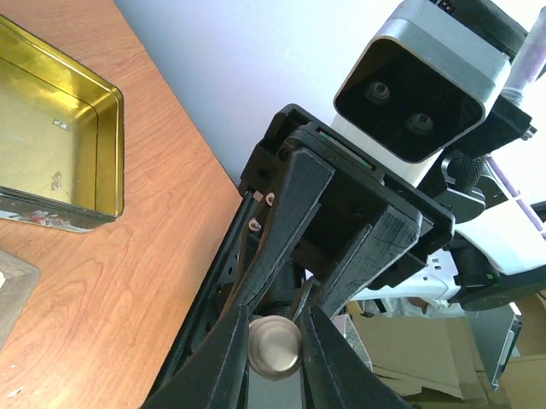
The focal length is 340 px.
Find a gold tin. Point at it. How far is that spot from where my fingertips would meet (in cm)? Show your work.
Where the fingertips would meet: pixel (274, 327), depth ≈ 9.5 cm
Gold tin: pixel (61, 114), depth ≈ 37.5 cm
Forward = object depth − fingertip depth = 37.5 − 9.5 = 28.0 cm
Right of the fingertips ≈ -23.8 cm
Down from the fingertips ≈ -13.8 cm
Total distance = √(forward² + right² + down²) = √(28.0² + (-23.8)² + (-13.8)²) = 39.3 cm
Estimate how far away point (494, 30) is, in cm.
10.9
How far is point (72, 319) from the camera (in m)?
0.312
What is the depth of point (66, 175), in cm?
35.5
